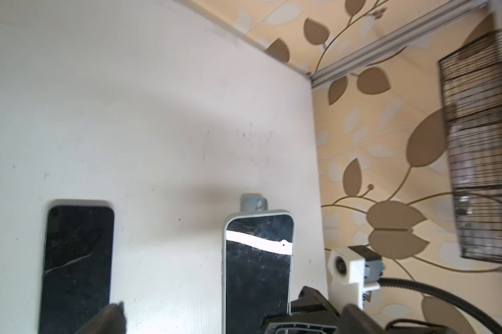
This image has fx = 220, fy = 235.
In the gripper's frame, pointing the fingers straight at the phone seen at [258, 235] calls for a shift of 2.7 cm right and 5.1 cm down.
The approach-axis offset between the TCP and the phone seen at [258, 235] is 12.0 cm.
